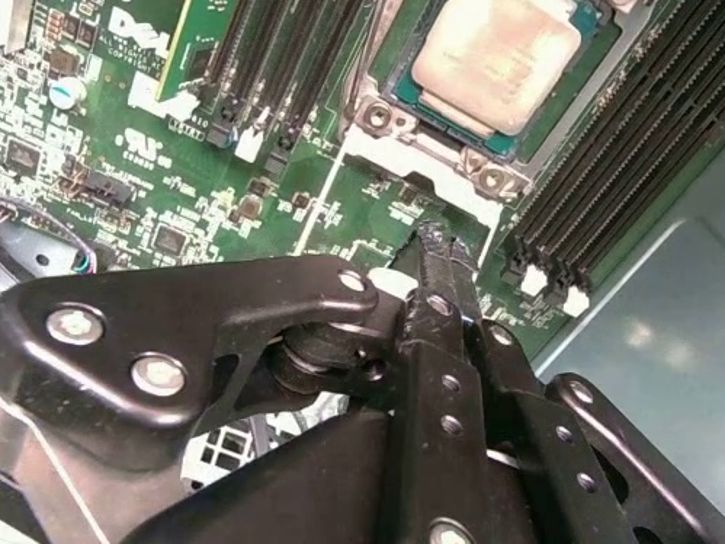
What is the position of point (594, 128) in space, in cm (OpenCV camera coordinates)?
(8.0, -4.9, 19.7)

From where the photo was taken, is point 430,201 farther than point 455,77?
Yes

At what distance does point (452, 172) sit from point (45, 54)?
142 mm

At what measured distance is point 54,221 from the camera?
231mm

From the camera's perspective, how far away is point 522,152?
0.677 feet

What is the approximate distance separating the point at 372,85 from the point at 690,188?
12.4cm

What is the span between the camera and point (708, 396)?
0.538 feet

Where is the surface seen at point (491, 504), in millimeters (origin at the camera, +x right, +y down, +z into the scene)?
(16, 29, 69)

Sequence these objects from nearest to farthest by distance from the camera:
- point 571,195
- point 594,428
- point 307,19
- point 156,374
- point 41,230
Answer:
point 156,374, point 594,428, point 307,19, point 571,195, point 41,230

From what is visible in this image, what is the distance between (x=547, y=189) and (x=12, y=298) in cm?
18.2

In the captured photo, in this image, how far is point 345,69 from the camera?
195 mm

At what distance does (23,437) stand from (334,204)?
16.4 cm

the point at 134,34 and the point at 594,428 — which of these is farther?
the point at 134,34

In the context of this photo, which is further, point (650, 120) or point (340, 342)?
point (650, 120)

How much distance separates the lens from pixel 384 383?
99 millimetres

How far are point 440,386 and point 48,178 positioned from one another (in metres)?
0.20

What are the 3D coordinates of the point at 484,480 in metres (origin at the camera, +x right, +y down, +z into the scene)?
(0.016, 0.027, 0.072)

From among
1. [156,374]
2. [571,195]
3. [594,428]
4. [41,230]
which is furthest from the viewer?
[41,230]

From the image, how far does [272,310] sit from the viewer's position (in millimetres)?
95

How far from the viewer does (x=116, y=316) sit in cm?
7.6

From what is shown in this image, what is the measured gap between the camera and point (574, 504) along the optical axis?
2.96 inches

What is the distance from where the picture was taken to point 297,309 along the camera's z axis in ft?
0.32

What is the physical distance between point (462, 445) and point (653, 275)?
165 millimetres
